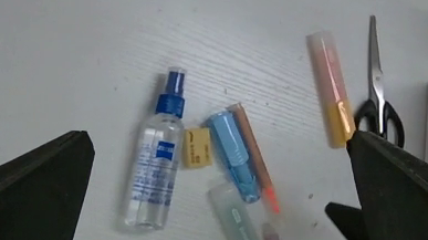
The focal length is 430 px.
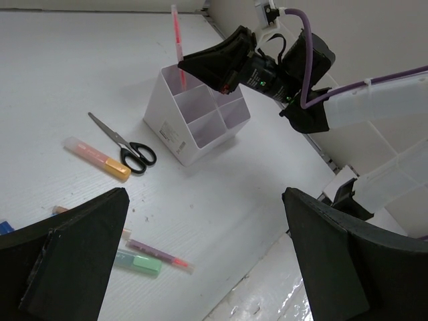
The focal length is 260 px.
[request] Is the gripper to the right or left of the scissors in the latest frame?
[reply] right
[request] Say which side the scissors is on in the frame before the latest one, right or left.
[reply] right
